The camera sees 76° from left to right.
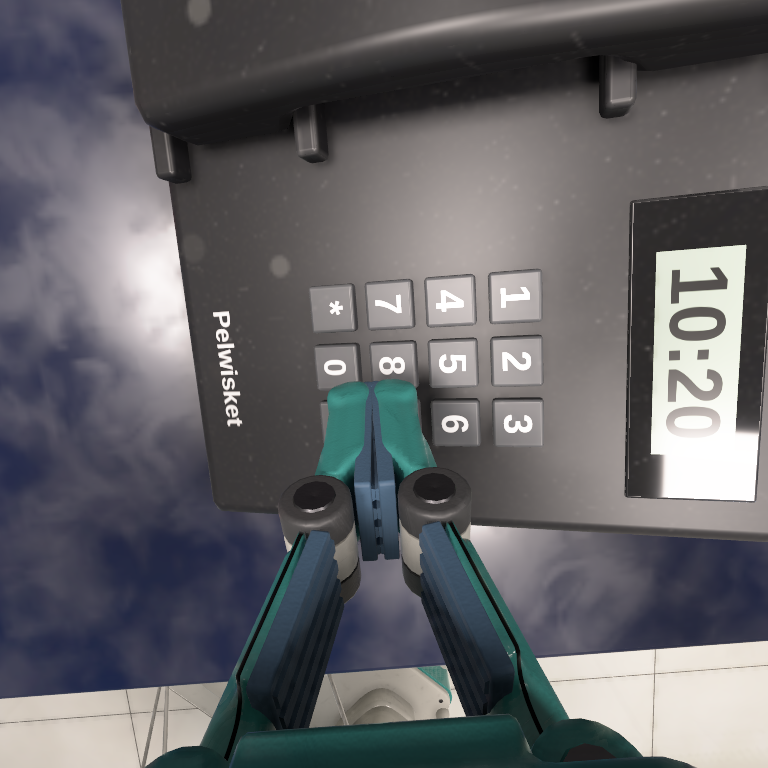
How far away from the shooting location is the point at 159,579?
0.226 m

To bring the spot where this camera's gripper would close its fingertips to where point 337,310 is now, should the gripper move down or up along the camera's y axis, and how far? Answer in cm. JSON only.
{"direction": "up", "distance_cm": 4.1}

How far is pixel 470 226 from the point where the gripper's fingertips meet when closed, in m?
0.073

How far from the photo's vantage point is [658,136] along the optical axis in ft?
0.446

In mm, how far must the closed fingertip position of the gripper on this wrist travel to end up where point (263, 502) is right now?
79

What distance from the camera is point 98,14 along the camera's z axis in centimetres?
18.5

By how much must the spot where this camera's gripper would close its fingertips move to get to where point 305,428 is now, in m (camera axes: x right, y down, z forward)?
(-0.026, 0.000, 0.046)

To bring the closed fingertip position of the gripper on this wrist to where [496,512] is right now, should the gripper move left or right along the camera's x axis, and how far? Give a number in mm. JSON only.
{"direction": "right", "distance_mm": 41}

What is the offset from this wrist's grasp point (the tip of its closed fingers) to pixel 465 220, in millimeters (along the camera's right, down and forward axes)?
(28, -67, 18)

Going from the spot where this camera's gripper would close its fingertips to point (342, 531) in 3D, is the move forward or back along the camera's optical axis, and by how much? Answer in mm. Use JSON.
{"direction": "back", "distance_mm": 38}

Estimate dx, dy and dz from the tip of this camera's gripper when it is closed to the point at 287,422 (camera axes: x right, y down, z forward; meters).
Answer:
(-0.033, -0.002, 0.048)

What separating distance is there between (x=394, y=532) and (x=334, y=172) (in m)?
0.115

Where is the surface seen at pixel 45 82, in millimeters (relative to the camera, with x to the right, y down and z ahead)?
(-129, -115, 188)

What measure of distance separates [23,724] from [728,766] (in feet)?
5.821

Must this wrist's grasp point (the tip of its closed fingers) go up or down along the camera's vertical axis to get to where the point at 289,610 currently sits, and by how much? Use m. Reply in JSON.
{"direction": "down", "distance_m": 0.020}

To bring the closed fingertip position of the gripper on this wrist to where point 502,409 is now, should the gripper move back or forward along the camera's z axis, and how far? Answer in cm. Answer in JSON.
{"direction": "forward", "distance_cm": 2.2}

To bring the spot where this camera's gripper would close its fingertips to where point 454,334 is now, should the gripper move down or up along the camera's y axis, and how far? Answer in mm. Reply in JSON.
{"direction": "up", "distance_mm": 32}

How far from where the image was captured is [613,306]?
14.7 cm

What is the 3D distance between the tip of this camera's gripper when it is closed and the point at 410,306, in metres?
0.049

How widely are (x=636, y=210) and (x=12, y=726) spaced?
5.586 feet
